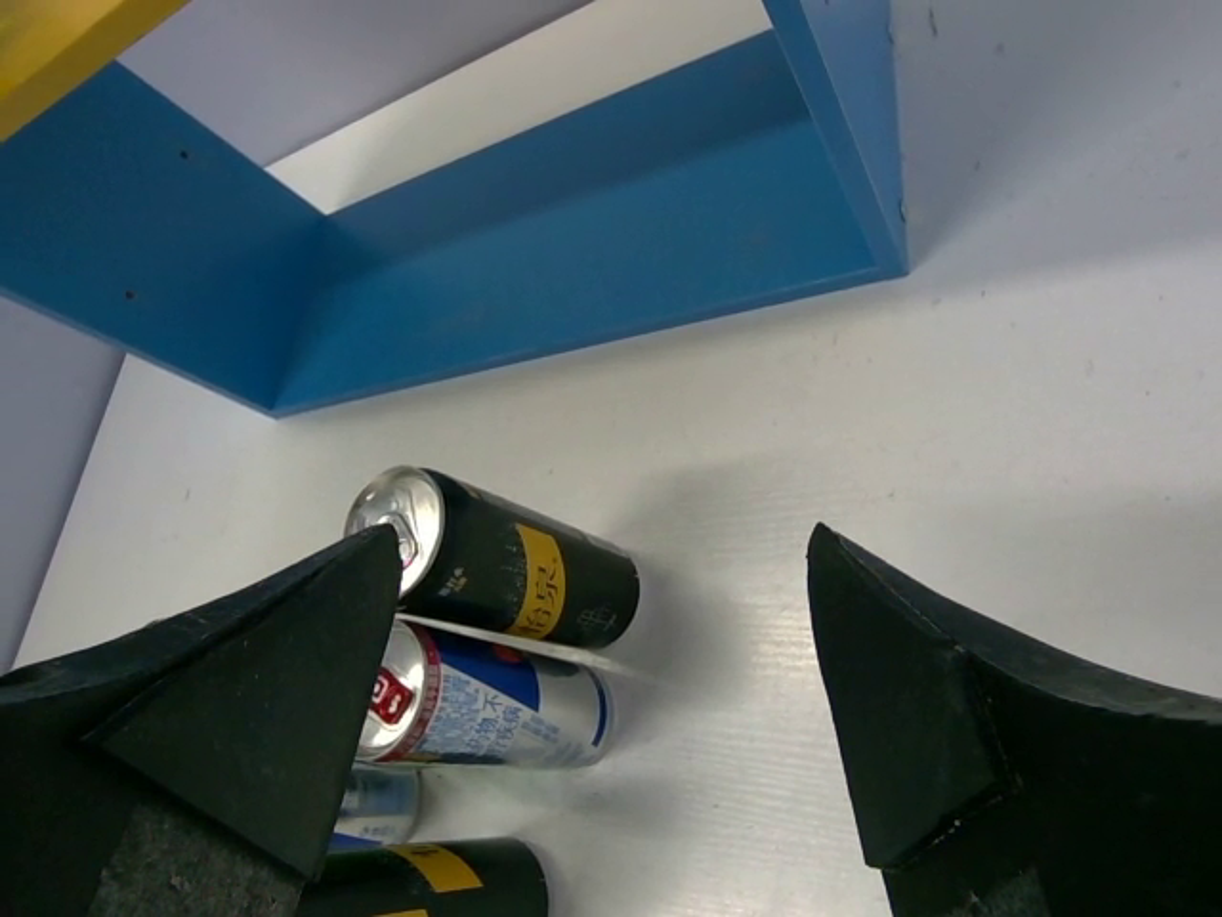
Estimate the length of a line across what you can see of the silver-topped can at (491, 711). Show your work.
Actual size ≈ 4.6 cm
Edges: (478, 763), (507, 648)
Size in pixels = √((507 − 478)² + (763 − 648)²) = 119 px
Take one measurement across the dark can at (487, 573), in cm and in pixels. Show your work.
Actual size ≈ 5.1 cm
Edges: (467, 623), (516, 504)
Size in pixels = √((516 − 467)² + (623 − 504)²) = 129 px
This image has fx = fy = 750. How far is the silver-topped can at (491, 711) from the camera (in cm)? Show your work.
Depth = focal length × actual size / size in pixels = 750 × 4.6 / 119 = 29.0 cm
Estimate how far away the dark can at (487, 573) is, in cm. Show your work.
Depth = focal length × actual size / size in pixels = 750 × 5.1 / 129 = 29.7 cm
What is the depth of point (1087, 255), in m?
0.333
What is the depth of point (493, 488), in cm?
46.8
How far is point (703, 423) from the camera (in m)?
0.406
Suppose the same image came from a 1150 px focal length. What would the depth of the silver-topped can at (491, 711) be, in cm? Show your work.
Depth = focal length × actual size / size in pixels = 1150 × 4.6 / 119 = 44.5 cm
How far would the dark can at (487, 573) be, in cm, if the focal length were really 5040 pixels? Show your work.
Depth = focal length × actual size / size in pixels = 5040 × 5.1 / 129 = 199.3 cm
